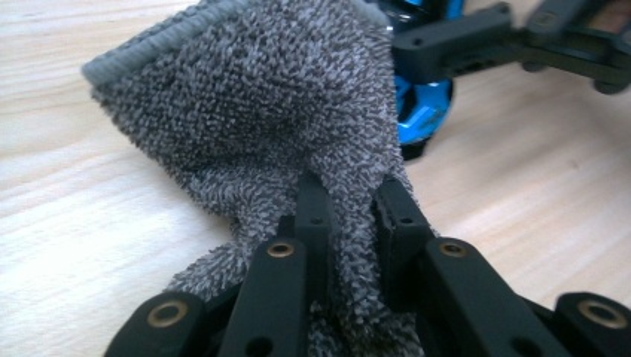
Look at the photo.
> Is the spot at pixel (438, 79) set back farther from the camera than the spot at pixel (508, 310)? Reply YES or NO.
YES.
> Looking at this photo, is the spot at pixel (604, 229) or the spot at pixel (161, 133) farther from where the picture was taken? Use a full sentence.
Measured from the camera, the farther of the spot at pixel (604, 229) and the spot at pixel (161, 133) is the spot at pixel (604, 229).
> please estimate depth for the spot at pixel (119, 55)
[centimeters] Use a full sentence.
The camera sees the spot at pixel (119, 55) at a depth of 7.3cm.
